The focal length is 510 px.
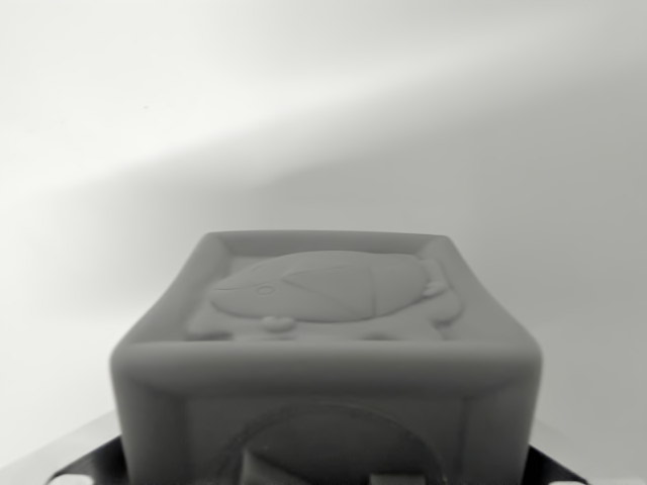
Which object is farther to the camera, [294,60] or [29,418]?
[29,418]

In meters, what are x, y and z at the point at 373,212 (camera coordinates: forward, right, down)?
(0.145, 0.012, -0.009)

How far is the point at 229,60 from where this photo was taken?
0.134 m

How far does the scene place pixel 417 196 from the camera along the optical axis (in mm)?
144

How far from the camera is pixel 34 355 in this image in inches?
6.21

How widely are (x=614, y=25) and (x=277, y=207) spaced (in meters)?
0.100

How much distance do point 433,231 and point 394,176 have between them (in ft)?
0.066

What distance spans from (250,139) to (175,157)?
0.83 inches

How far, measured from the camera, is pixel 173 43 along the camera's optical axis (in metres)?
0.132

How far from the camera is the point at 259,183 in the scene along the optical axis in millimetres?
143

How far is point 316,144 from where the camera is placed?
0.140m

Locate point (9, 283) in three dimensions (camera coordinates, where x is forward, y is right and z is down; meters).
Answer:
(0.151, -0.094, 0.012)

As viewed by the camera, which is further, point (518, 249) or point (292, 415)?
point (518, 249)

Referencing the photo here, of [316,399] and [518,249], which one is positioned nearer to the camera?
[316,399]

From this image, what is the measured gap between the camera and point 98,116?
138 millimetres

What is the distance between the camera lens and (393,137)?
0.458ft

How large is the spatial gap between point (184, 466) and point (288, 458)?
0.017 meters

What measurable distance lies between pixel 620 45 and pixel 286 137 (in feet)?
0.295

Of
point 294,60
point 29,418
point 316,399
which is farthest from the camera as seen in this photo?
point 29,418

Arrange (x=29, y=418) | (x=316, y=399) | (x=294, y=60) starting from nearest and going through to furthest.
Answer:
(x=316, y=399) → (x=294, y=60) → (x=29, y=418)

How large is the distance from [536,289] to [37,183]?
0.145 meters

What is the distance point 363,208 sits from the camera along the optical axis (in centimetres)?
14.5

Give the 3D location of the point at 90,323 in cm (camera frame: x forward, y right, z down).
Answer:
(15.5, -7.2, 2.4)
